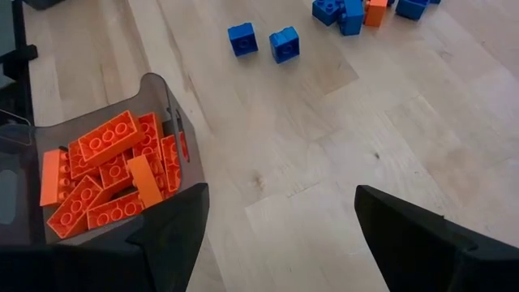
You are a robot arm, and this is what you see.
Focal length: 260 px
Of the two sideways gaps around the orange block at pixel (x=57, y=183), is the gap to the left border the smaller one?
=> Yes.
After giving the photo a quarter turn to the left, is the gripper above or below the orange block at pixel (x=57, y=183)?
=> Above.
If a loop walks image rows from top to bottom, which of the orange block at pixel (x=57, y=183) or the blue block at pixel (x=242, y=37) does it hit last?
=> The orange block.
